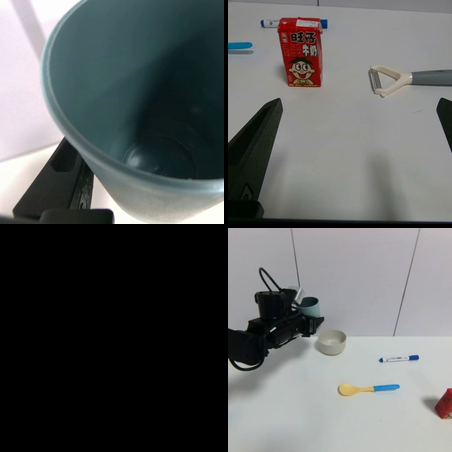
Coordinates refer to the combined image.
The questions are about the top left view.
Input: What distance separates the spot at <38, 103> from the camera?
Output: Approx. 27.1 cm
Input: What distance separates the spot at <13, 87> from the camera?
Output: Approx. 24.7 cm
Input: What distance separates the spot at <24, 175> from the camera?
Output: Approx. 29.4 cm
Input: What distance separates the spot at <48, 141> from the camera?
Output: Approx. 31.8 cm
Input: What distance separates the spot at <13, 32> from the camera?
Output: Approx. 21.1 cm
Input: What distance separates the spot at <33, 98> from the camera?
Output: Approx. 26.0 cm
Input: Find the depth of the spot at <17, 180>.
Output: Approx. 29.2 cm
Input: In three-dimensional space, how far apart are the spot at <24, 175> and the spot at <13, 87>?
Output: Approx. 11.8 cm
